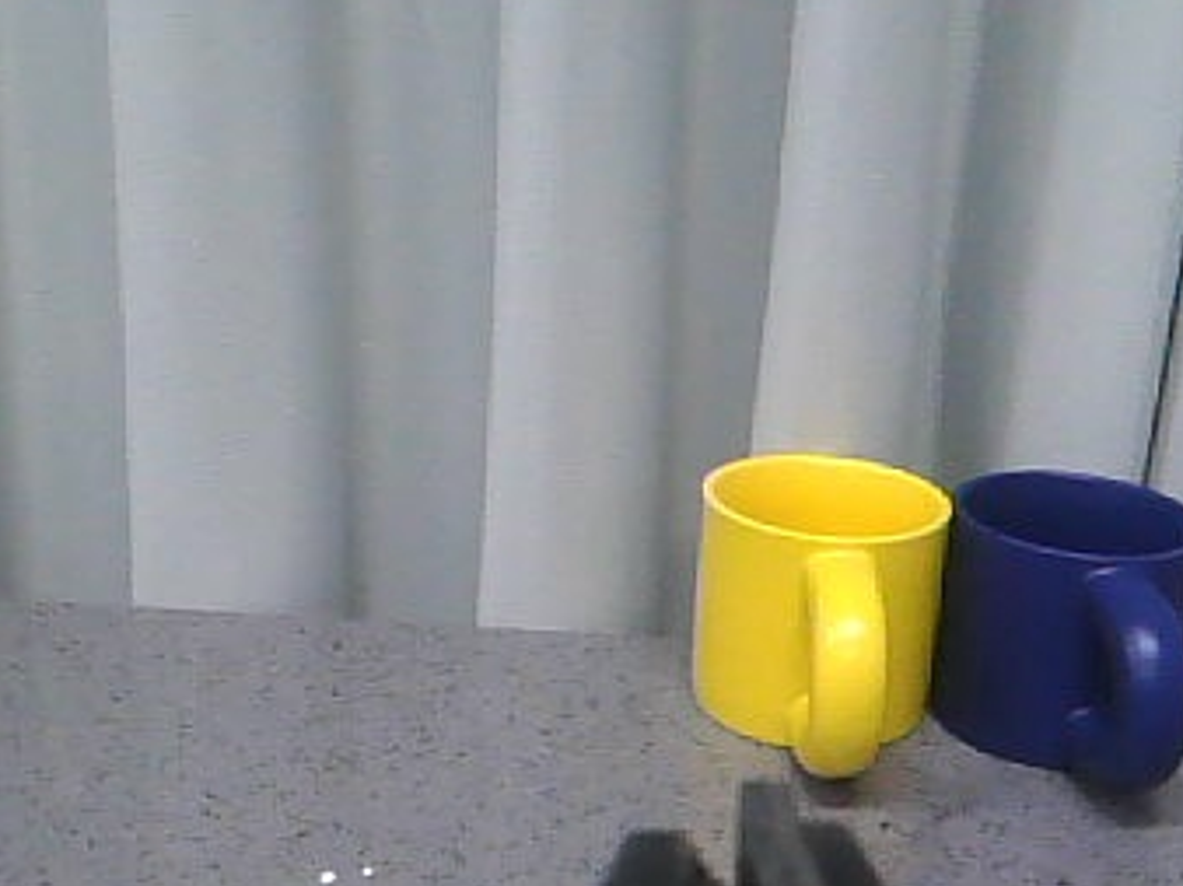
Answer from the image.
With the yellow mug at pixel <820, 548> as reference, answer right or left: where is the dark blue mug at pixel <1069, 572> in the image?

right

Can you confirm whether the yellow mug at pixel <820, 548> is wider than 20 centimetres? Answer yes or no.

no

